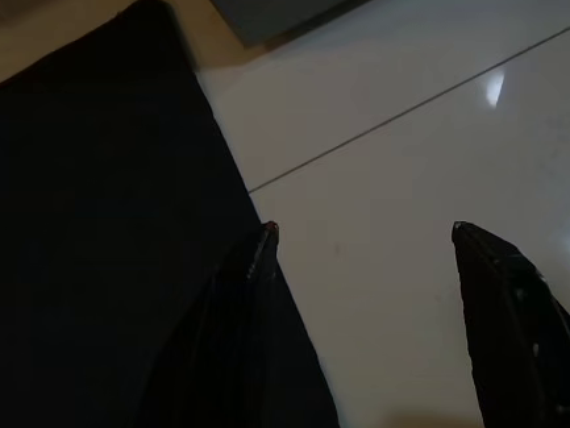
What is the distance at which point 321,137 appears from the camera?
614mm

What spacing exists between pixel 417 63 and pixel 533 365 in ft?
1.902

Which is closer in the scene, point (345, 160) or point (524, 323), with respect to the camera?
point (524, 323)

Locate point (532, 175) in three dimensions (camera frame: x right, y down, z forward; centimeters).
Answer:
(26.6, -4.1, 54.9)

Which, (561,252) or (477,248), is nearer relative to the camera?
(477,248)

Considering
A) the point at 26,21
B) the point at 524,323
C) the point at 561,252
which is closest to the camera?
the point at 524,323

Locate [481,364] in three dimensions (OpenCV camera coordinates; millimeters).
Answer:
(34, 26, 92)

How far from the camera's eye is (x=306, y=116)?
62.3cm

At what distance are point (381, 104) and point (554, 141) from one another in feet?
0.642

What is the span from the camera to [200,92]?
0.658m

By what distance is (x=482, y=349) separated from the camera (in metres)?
0.091

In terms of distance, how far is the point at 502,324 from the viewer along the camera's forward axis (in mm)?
81

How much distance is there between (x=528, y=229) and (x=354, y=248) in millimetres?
184

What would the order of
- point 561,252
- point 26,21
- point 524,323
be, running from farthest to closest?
point 26,21
point 561,252
point 524,323

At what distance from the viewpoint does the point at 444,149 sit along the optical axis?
0.577 meters

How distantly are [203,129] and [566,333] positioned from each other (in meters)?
0.603

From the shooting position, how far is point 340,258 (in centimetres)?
57.8

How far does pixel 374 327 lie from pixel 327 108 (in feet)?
0.835

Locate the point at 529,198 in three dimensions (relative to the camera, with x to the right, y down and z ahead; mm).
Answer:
(260, -16, 545)

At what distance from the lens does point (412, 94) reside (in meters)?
0.597

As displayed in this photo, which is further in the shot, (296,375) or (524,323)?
(296,375)

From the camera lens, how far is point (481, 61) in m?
0.586

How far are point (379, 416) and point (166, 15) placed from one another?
1.797 feet
